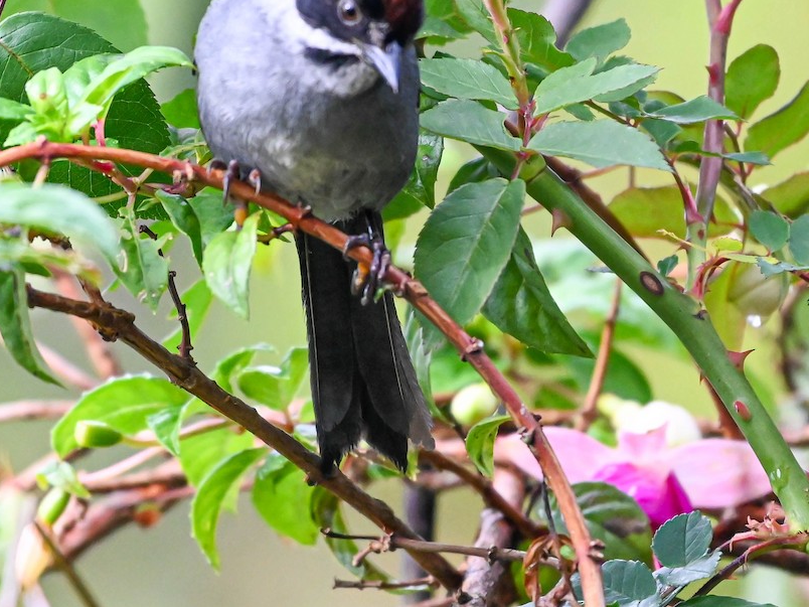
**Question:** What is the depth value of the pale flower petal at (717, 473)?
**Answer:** 550 mm

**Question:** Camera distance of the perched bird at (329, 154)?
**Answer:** 537 mm

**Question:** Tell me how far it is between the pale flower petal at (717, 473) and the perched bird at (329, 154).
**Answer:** 158 mm

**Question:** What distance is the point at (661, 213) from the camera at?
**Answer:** 561 mm

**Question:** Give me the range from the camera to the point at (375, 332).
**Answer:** 540 mm

